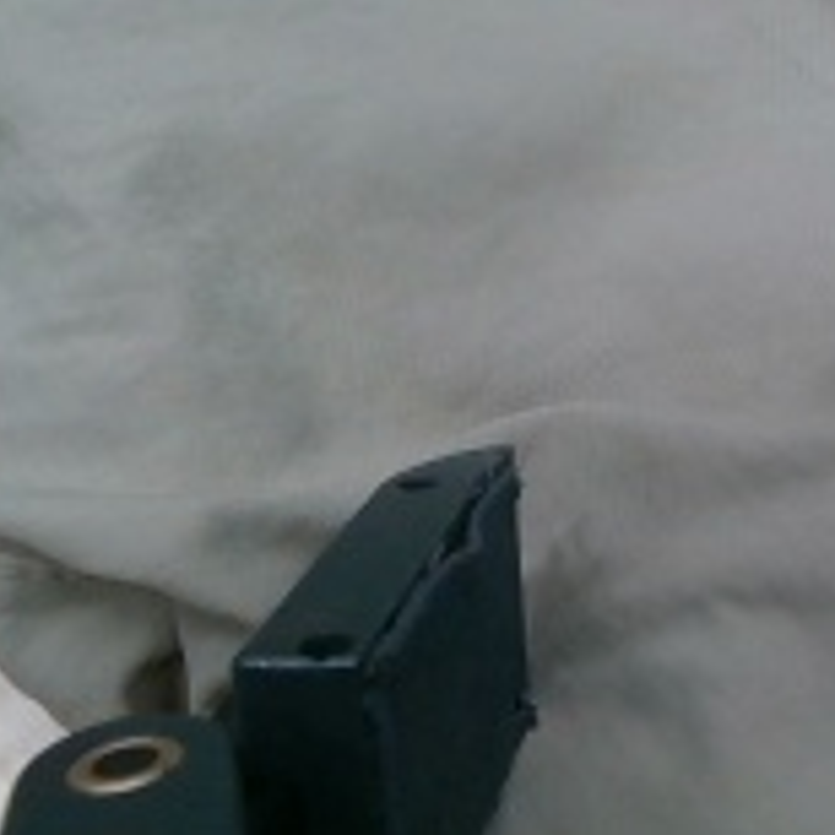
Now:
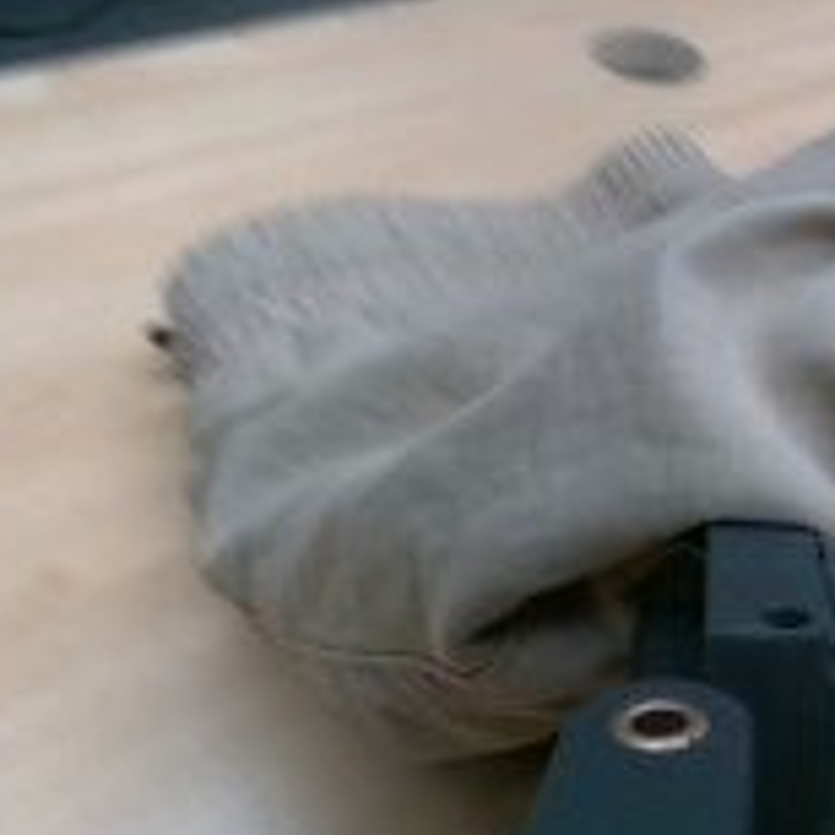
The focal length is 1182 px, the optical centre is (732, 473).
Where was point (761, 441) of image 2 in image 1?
moved
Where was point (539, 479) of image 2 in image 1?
moved
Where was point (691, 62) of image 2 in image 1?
out of view
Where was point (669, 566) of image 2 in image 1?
moved
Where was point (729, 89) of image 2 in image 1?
out of view
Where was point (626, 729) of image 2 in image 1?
on the gripper
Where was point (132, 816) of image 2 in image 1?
out of view
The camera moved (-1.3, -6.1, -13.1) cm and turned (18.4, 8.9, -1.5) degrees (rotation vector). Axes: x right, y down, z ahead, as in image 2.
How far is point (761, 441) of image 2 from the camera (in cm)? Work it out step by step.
Match in image 1: it moved, so can't triangulate
Estimated depth ≈ 9.6 cm
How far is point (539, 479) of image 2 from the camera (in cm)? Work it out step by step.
Match in image 1: it moved, so can't triangulate
Estimated depth ≈ 10.6 cm
